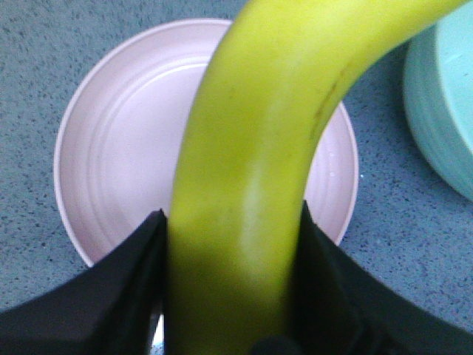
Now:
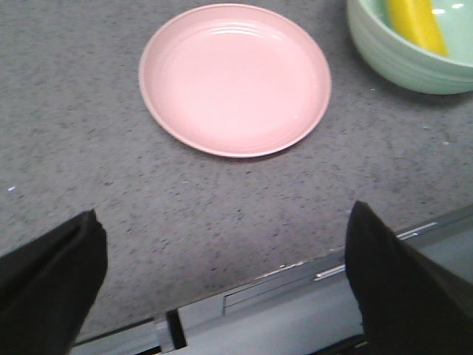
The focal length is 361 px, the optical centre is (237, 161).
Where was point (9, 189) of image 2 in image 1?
out of view
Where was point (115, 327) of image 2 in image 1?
out of view
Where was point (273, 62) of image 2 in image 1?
hidden
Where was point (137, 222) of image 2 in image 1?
out of view
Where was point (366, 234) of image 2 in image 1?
on the gripper
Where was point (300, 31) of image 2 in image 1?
hidden
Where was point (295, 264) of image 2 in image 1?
out of view
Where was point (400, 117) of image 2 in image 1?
[446, 224]
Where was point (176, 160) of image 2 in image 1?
hidden
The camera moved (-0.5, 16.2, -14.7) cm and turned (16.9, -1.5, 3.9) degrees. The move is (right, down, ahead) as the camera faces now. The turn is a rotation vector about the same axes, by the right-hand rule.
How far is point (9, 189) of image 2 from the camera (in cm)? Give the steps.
Same point in image 1: out of view, so can't triangulate
Estimated depth ≈ 34.2 cm
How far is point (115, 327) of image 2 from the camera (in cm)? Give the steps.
Same point in image 1: out of view, so can't triangulate
Estimated depth ≈ 29.4 cm
